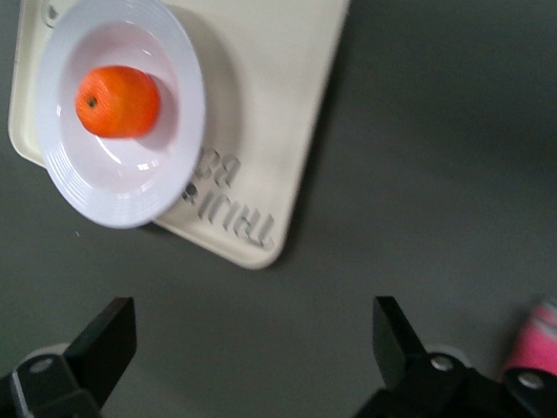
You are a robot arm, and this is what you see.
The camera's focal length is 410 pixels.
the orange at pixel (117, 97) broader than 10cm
No.
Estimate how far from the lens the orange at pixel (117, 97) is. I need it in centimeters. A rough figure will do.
Estimated at 35cm.
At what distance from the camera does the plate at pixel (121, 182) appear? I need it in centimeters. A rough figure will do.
41cm from the camera.
